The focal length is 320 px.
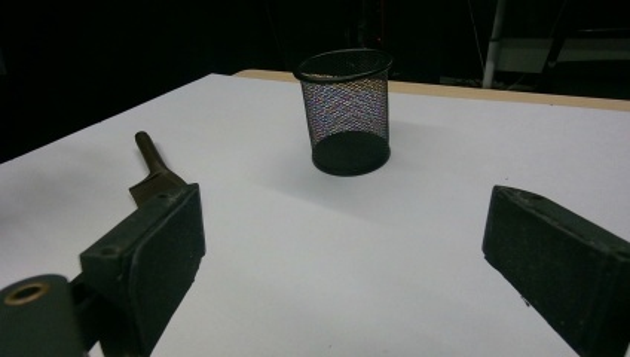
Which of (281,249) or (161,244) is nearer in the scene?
(161,244)

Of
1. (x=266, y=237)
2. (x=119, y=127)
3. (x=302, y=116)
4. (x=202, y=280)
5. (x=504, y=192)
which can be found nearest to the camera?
(x=504, y=192)

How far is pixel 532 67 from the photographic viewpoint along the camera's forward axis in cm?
140.0

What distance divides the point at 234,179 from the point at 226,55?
1.481 metres

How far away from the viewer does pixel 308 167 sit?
1.116 feet

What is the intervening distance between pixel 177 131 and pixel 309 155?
8.60 inches

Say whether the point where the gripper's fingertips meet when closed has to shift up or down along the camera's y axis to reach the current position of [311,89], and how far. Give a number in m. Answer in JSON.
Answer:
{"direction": "up", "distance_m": 0.082}

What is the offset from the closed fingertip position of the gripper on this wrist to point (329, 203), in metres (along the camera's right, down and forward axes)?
(0.004, 0.016, 0.175)

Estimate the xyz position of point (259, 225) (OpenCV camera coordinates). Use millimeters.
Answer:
(-47, 41, 276)

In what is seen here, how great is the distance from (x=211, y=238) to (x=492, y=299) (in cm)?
20.9

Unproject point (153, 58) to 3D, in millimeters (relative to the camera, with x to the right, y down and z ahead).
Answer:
(-655, -484, 1310)

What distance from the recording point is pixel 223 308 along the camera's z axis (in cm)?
21.4

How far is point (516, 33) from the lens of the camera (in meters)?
1.401

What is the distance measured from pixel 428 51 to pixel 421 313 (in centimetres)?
176.8

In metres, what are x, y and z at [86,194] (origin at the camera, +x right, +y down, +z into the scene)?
(-0.251, 0.018, 0.354)

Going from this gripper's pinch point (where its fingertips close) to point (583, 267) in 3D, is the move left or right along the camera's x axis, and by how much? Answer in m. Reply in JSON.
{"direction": "right", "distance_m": 0.045}

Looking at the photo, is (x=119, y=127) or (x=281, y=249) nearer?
(x=281, y=249)

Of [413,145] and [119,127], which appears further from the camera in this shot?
[119,127]

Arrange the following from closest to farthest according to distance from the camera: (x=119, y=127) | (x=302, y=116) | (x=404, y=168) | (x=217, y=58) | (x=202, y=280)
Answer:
1. (x=202, y=280)
2. (x=404, y=168)
3. (x=302, y=116)
4. (x=119, y=127)
5. (x=217, y=58)

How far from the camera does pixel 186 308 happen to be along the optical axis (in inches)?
8.56

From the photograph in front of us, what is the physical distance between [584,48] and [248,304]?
5.294 feet

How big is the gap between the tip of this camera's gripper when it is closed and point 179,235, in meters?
0.055

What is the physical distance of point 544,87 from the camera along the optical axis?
854 mm

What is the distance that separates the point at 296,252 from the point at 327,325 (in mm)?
64

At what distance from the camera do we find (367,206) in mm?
277

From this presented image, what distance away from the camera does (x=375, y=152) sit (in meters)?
0.310

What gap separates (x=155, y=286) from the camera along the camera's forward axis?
0.218 feet
